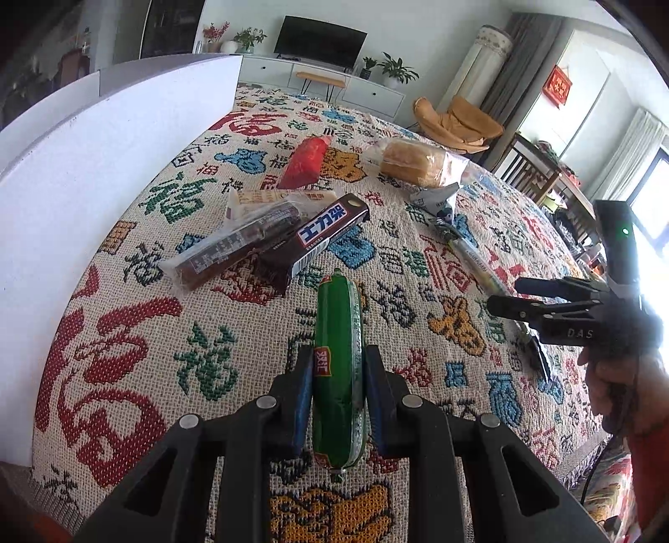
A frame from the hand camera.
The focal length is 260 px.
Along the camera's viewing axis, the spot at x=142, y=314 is 0.12m out.
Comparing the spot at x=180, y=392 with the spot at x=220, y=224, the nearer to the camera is the spot at x=180, y=392.
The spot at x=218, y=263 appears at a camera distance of 0.14m.
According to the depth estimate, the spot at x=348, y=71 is 2.02m from the camera.
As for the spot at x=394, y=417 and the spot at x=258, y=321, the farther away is the spot at x=258, y=321.
